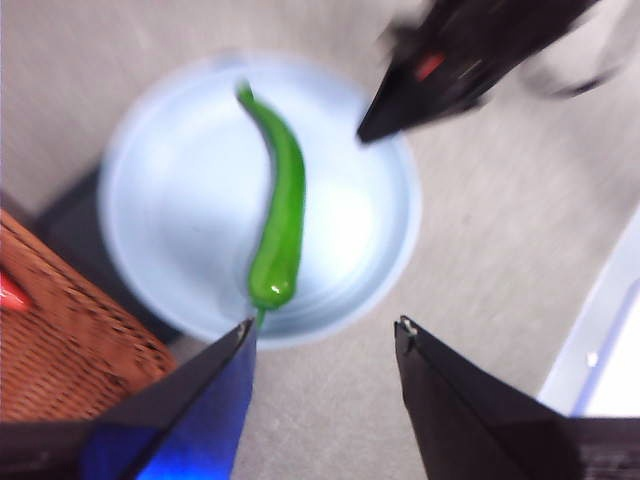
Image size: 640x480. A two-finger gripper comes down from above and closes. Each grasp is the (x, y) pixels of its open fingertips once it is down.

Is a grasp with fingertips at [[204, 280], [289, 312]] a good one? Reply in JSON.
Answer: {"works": false, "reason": "off_balance"}

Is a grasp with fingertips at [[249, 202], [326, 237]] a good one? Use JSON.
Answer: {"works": true}

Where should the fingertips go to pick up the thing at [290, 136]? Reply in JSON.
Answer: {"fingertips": [[263, 177], [315, 175]]}

